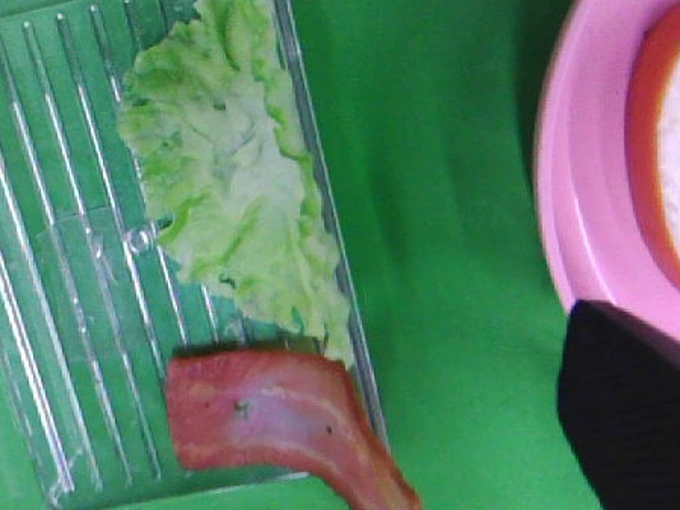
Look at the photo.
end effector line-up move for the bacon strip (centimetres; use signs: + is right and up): +0.8, -9.4
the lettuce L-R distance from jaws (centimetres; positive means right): -0.9
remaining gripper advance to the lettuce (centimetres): 12.0
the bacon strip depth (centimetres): 24.9
